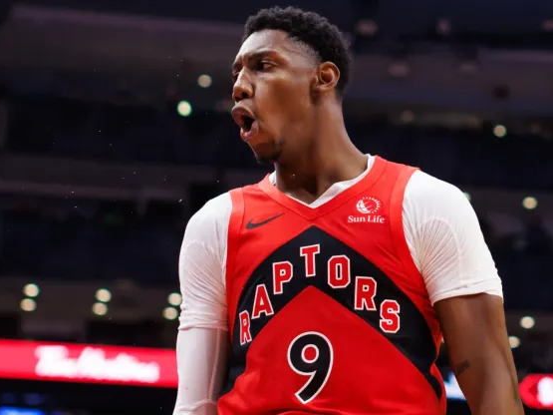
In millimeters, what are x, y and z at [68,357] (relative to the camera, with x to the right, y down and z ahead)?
(-3689, 2657, 17411)

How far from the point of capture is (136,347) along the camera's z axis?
18.4 m

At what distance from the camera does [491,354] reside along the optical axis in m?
2.61

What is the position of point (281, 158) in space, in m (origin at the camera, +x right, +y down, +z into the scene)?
(0.02, -0.15, 2.97)

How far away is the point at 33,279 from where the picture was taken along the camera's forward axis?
18.9 m

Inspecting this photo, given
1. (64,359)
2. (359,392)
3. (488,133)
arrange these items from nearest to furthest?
(359,392)
(64,359)
(488,133)

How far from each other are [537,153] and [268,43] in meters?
19.5

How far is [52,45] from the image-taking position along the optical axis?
72.8 feet

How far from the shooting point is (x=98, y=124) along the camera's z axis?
20.3 meters

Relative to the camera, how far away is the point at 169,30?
2185 centimetres

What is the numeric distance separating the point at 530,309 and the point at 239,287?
1795 cm

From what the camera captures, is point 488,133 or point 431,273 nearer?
point 431,273

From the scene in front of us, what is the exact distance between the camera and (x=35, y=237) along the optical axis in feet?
62.0

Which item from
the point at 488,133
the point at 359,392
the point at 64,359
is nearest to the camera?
the point at 359,392

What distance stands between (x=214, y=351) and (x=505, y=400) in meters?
0.88

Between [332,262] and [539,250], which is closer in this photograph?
[332,262]

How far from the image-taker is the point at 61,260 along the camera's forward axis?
62.4 feet

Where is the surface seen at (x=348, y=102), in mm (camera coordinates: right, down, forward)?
(1704, -2497, 23282)

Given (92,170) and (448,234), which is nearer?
(448,234)

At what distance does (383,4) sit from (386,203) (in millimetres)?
20712

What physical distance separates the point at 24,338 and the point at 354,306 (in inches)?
673

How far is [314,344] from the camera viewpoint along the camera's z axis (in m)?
2.69

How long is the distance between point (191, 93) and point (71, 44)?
3103mm
